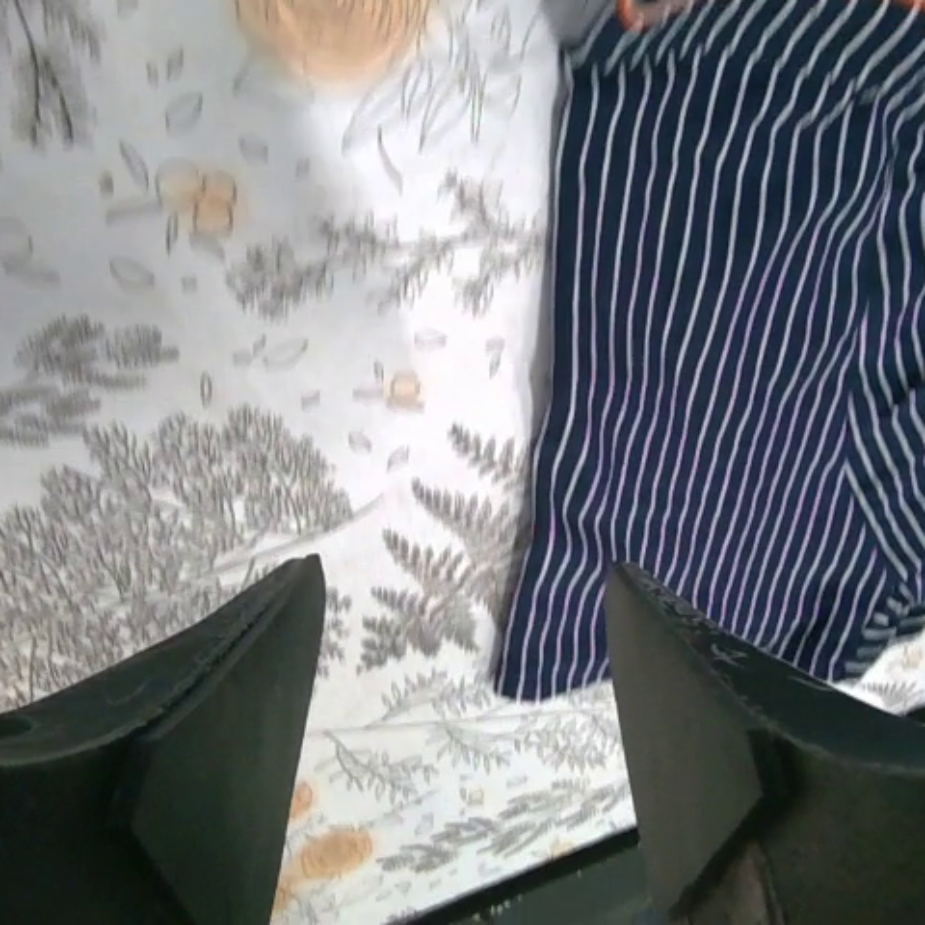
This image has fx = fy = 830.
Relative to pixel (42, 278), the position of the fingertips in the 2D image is lower.
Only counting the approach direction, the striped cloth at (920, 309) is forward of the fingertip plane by 12 cm.
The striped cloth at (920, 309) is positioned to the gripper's right.
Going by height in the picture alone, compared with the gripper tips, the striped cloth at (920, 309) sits higher.
